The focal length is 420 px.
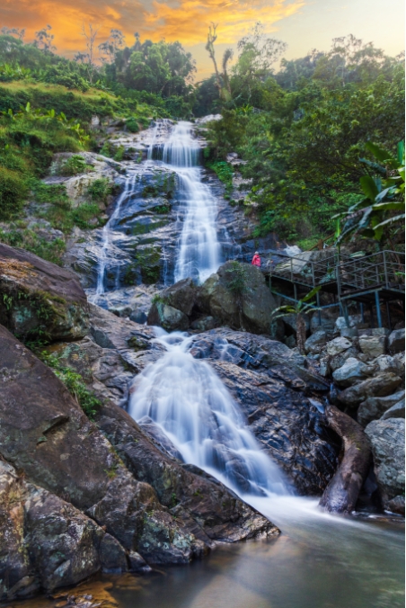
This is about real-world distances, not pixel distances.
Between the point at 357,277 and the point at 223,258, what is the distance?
7.10 m

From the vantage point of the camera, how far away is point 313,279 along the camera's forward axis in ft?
49.5

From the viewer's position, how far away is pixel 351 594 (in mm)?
3926

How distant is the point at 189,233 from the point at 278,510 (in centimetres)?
1638

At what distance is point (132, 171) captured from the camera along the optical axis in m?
25.5

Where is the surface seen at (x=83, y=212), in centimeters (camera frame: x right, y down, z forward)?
(-603, -462, 2130)

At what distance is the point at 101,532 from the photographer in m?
4.23

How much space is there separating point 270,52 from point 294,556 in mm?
47289

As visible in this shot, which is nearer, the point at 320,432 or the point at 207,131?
the point at 320,432

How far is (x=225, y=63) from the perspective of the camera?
41156mm

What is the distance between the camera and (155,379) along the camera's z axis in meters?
9.55

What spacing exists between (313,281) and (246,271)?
2.44m

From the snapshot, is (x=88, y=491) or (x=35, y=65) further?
(x=35, y=65)

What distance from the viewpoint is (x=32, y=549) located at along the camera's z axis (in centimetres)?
379

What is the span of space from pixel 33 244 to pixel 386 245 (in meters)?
13.7

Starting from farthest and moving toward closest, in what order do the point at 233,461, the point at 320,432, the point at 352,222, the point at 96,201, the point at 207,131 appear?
the point at 207,131 → the point at 96,201 → the point at 352,222 → the point at 320,432 → the point at 233,461

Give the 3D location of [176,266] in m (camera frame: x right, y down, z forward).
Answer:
(-1.24, -1.75, 19.73)

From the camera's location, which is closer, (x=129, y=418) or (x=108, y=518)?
(x=108, y=518)

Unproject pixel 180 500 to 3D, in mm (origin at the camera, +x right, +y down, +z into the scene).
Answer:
(-279, 2491, 5336)

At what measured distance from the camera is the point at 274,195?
748 inches

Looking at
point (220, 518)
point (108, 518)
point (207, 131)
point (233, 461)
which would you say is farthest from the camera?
point (207, 131)

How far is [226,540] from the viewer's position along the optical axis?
16.8ft

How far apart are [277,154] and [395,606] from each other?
18313mm
